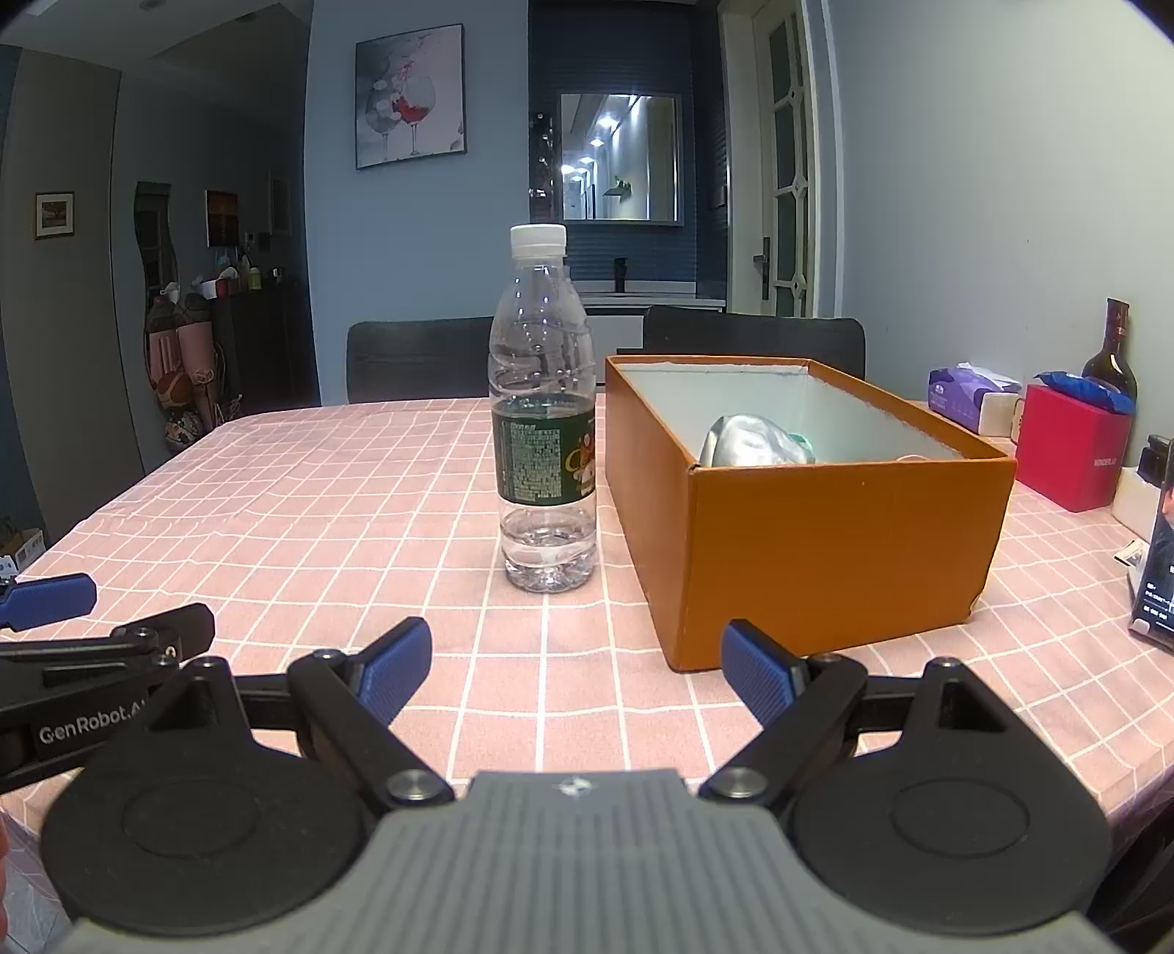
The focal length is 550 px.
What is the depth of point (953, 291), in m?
0.815
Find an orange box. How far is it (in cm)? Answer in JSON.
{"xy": [853, 548], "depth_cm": 26.0}
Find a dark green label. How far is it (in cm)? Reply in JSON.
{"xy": [544, 455], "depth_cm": 31.7}
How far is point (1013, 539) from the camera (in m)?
0.396
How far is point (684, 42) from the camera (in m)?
2.056
